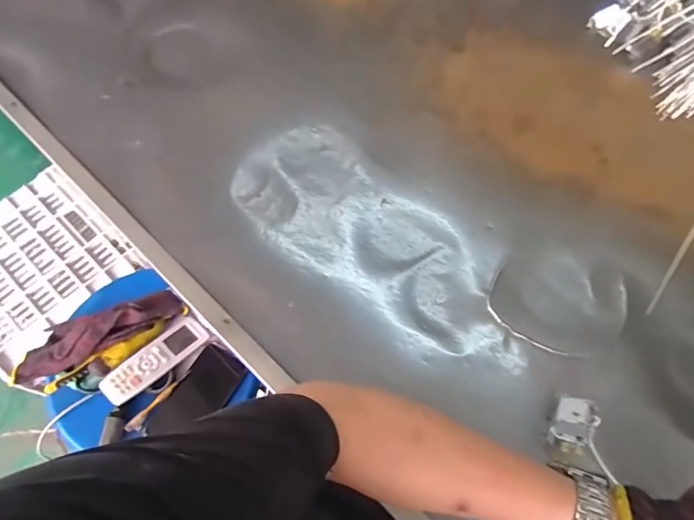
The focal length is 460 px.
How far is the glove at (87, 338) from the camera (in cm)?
69.5
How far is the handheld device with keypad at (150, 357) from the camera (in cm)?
69.6
